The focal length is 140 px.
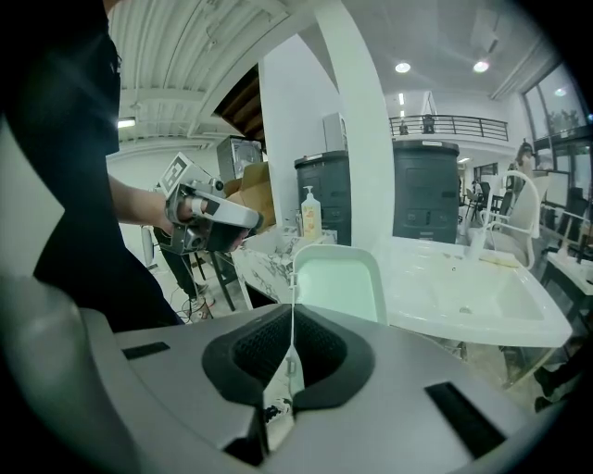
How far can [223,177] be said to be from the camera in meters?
1.96

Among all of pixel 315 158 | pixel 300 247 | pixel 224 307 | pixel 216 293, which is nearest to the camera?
pixel 300 247

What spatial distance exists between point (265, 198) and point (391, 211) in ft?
3.88

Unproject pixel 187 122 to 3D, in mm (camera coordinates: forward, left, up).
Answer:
(1828, 2086, 2154)

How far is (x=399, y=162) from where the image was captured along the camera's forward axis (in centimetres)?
70.4

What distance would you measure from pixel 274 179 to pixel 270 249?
72.0 centimetres

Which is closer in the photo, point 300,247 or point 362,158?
point 362,158

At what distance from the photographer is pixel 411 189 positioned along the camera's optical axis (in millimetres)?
712

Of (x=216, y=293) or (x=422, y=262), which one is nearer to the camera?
(x=422, y=262)

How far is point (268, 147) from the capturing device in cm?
123.2

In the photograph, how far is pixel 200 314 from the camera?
104.6 centimetres

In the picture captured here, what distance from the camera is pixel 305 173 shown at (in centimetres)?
116.2

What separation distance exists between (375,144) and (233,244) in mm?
709

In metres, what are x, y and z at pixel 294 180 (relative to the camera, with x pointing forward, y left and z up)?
(1.435, 0.027, 0.577)

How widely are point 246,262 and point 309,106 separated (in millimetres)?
2109

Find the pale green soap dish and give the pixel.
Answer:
(339, 284)

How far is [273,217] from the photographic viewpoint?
152.8 cm

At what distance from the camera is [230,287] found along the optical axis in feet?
5.22
